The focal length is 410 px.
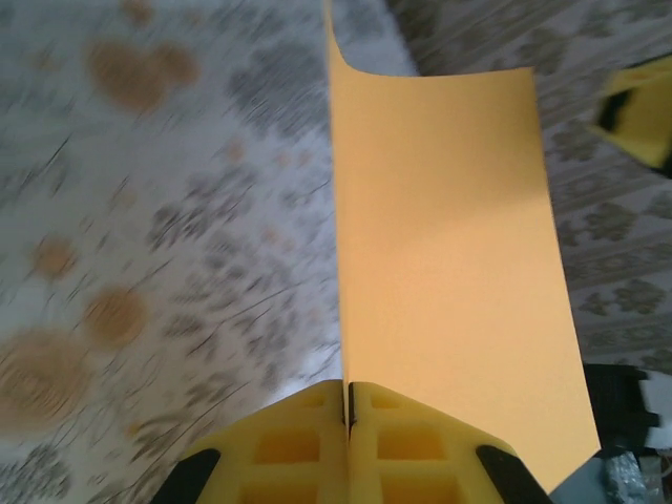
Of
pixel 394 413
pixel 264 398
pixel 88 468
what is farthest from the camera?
pixel 264 398

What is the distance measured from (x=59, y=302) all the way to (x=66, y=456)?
65mm

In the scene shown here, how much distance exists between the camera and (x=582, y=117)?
59.7 cm

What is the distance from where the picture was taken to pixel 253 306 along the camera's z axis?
0.868 feet

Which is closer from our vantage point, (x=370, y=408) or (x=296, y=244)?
(x=370, y=408)

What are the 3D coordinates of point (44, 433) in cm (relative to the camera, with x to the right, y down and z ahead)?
(-12.1, 7.4, 16.6)

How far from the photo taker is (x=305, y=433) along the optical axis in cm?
7.0

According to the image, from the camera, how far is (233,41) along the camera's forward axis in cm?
32.2

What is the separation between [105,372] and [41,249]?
63mm

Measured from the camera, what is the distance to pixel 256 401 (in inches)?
9.71

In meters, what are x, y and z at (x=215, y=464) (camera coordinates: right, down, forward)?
(-0.018, 0.031, 0.059)

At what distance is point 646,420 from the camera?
15.17 inches

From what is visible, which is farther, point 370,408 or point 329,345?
point 329,345

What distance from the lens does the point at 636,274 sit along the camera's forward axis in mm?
650

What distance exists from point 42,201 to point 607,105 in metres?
0.278

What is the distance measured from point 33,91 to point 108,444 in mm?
173

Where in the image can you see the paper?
(446, 263)

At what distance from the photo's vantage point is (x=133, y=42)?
0.251 m
